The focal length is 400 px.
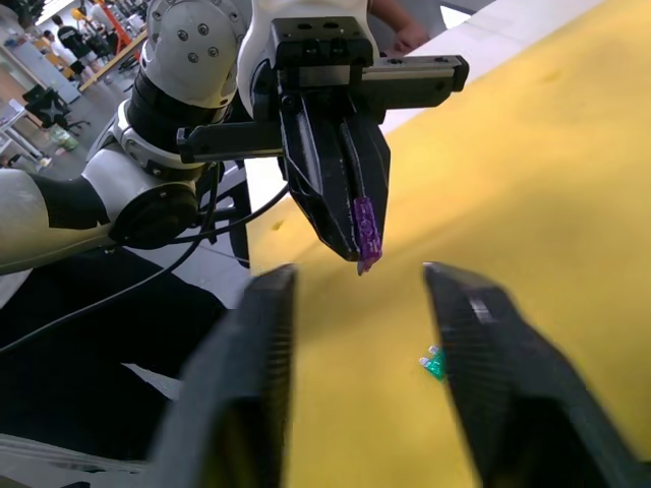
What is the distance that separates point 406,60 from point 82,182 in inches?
9.34

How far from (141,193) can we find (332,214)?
0.211 metres

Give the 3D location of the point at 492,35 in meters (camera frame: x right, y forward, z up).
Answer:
(0.202, 0.485, 0.254)

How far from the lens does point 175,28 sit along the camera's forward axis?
21.1 centimetres

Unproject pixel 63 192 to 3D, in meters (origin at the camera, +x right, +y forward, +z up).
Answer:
(-0.179, 0.266, 0.033)

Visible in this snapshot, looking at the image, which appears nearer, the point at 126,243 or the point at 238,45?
the point at 238,45

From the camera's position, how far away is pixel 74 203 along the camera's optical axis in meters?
0.268

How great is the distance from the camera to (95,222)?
0.277m

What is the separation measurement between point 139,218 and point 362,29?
0.209 m

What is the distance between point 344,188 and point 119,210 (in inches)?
8.71

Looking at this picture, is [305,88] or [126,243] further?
[126,243]

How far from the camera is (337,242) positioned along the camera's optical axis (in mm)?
117

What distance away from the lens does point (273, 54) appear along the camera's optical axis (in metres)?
0.138

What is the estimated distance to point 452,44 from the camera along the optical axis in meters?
0.526

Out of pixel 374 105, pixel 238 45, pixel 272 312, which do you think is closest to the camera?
pixel 272 312

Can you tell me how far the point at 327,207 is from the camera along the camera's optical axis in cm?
11.3

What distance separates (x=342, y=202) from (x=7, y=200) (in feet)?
0.779

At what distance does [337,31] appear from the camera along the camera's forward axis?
0.461ft

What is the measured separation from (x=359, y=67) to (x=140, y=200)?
0.200 metres

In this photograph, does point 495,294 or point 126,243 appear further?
point 126,243

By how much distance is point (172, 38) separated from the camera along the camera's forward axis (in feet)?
0.701

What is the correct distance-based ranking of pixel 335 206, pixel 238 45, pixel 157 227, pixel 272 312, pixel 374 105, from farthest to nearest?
pixel 157 227
pixel 238 45
pixel 374 105
pixel 335 206
pixel 272 312

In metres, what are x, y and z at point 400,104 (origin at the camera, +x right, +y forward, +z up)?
(0.031, 0.172, 0.060)
